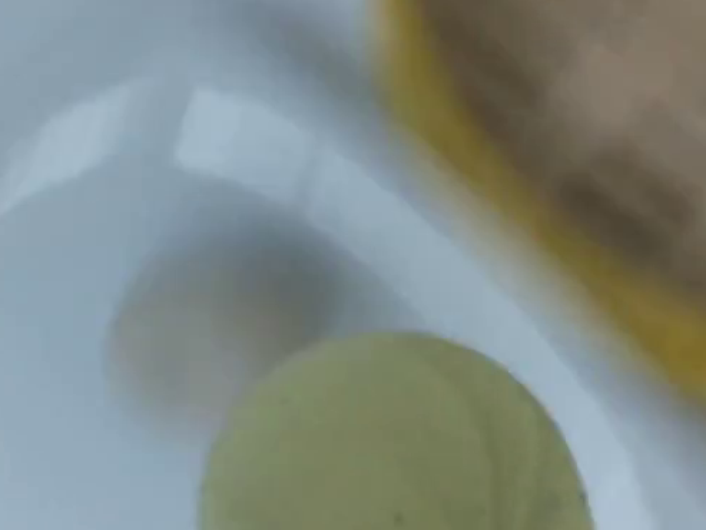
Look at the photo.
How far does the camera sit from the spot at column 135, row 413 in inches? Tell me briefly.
Roughly 14.2 in from the viewpoint.
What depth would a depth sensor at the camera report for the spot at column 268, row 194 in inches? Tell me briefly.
Looks like 14.3 in.
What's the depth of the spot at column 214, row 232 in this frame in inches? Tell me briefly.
Roughly 14.4 in from the viewpoint.
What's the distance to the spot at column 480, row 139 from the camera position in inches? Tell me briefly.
About 13.3 in.
